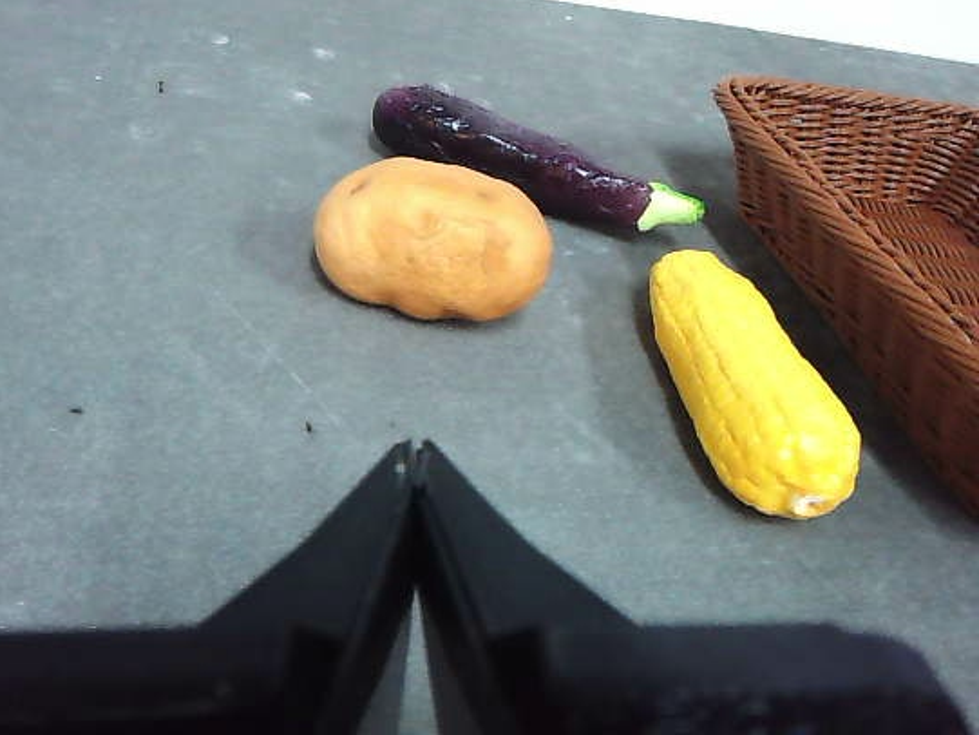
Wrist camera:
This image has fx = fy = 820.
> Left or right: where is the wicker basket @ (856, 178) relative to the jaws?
right
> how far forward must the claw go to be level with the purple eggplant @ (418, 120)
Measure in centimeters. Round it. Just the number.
30
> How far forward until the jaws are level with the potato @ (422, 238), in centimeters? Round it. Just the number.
17
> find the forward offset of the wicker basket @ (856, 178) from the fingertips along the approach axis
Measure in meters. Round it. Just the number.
0.36
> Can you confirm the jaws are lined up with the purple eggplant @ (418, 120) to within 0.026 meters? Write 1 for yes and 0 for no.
1
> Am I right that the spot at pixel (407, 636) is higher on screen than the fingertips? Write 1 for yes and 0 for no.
0
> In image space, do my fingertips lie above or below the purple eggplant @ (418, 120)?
below
